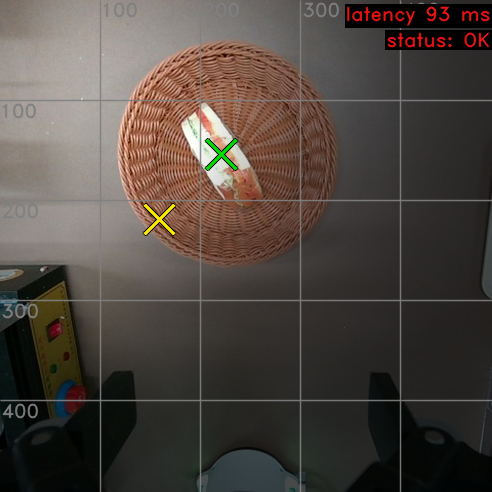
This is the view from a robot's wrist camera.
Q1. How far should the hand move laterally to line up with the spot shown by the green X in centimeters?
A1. left by 6.1

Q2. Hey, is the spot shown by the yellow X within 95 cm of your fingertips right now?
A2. Yes

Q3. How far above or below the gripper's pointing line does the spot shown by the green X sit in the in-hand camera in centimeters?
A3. up by 11.5

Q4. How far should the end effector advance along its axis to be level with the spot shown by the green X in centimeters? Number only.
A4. 33.8

